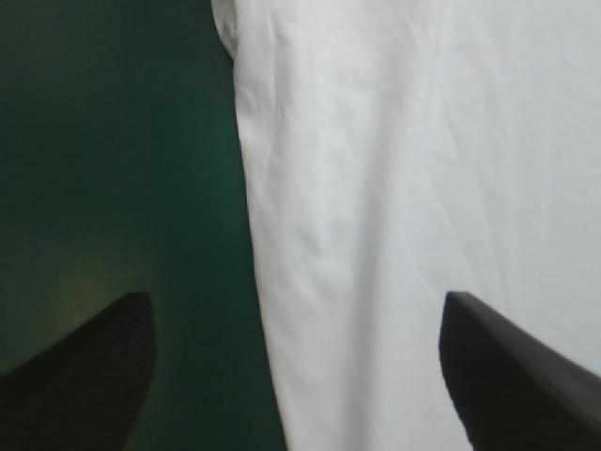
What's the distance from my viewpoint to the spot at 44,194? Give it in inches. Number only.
9.0

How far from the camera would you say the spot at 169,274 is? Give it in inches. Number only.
9.0

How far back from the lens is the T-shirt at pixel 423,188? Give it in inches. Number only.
9.5

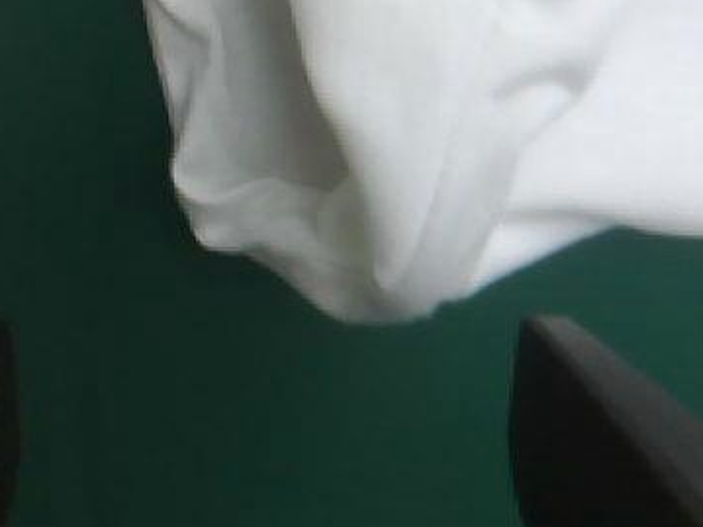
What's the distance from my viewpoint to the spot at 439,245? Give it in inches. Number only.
5.5

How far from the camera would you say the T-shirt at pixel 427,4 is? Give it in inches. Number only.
4.9

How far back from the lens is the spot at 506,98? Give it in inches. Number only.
5.3

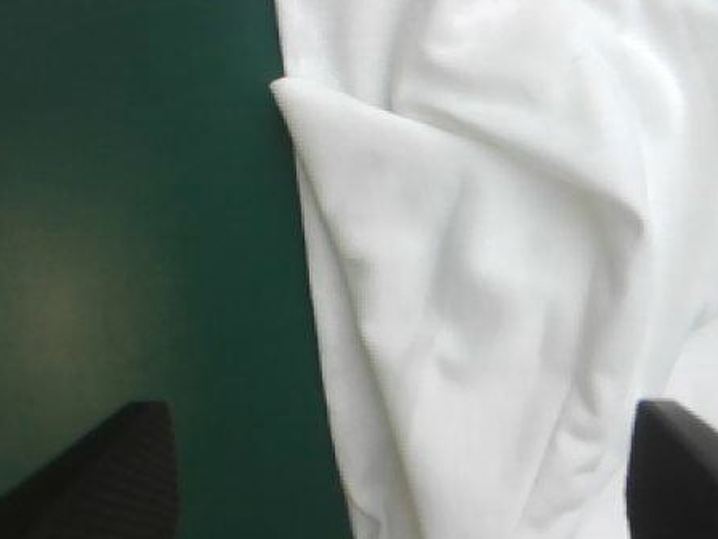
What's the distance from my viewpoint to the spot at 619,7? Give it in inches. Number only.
9.6

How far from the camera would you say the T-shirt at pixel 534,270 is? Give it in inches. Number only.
9.8

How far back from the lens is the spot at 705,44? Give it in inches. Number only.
9.7

